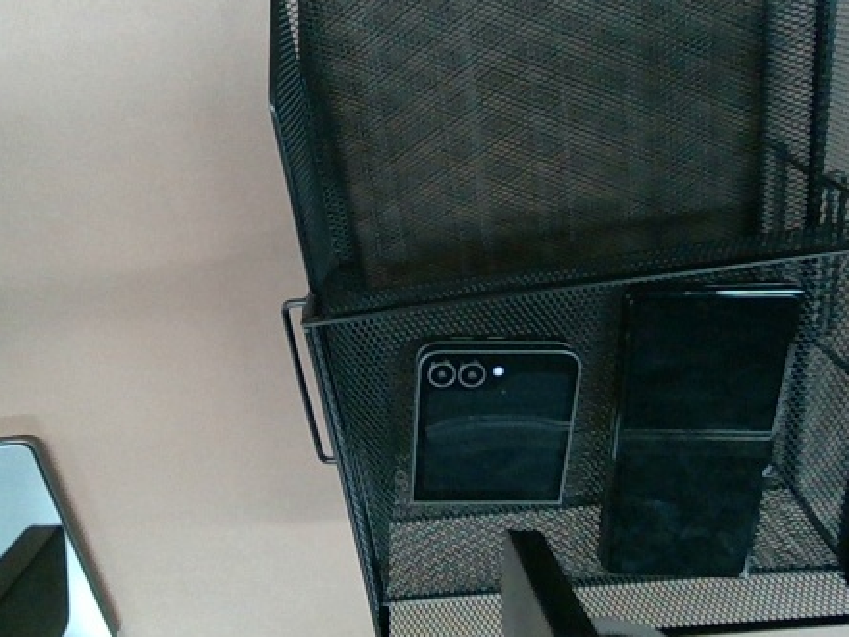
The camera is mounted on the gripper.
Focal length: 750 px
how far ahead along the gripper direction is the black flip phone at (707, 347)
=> The black flip phone at (707, 347): 15.4cm.
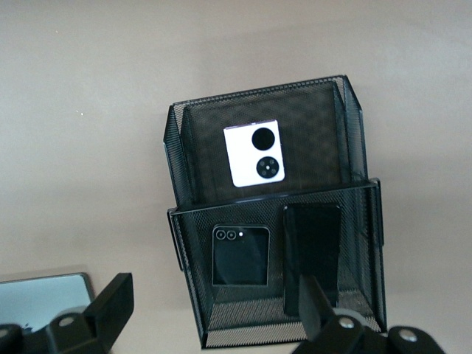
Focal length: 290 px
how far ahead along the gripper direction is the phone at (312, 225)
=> The phone at (312, 225): 18.6cm.
